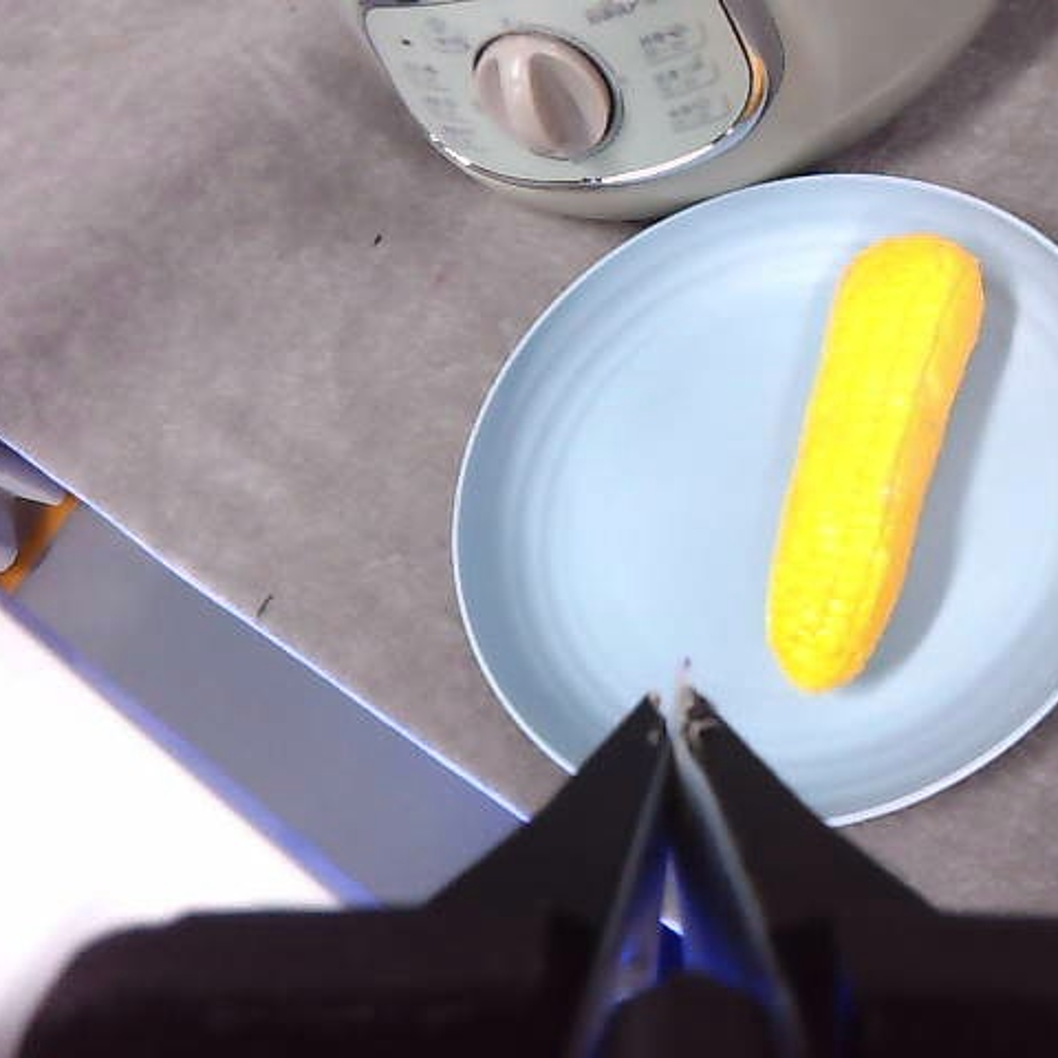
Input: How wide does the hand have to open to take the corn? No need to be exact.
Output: approximately 0.04 m
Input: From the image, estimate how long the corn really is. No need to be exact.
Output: approximately 0.13 m
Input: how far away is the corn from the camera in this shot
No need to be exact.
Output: approximately 0.25 m
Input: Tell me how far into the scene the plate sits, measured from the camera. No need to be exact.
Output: approximately 0.32 m
